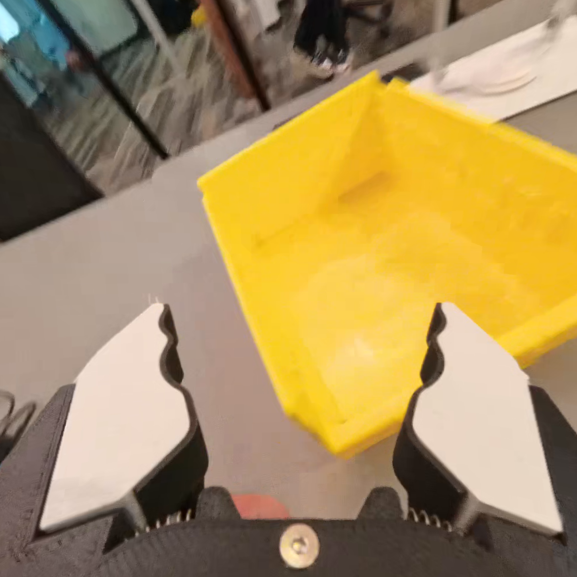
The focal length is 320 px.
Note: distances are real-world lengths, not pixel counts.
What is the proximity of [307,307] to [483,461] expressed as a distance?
271 millimetres

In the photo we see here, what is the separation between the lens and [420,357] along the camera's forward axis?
0.251 meters

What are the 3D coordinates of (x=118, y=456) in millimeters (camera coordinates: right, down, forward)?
(-35, 35, 64)

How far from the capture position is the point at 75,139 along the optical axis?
4.038 m

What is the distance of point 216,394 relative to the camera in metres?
0.312

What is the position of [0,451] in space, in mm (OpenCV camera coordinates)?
(-324, 187, 359)

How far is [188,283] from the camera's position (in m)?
0.439

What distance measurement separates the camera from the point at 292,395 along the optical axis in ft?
0.572

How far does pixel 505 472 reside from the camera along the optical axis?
0.057 metres

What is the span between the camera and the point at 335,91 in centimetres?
59.5

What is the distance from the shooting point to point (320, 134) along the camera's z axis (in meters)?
0.360

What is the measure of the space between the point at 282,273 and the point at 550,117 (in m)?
0.333

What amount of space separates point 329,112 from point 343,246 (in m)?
0.135

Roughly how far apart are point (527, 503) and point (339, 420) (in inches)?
7.88

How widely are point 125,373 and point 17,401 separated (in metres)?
0.505

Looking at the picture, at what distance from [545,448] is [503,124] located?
430 mm

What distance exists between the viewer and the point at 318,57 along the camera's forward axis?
7.415 ft

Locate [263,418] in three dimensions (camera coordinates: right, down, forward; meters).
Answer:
(-0.021, 0.117, 0.275)
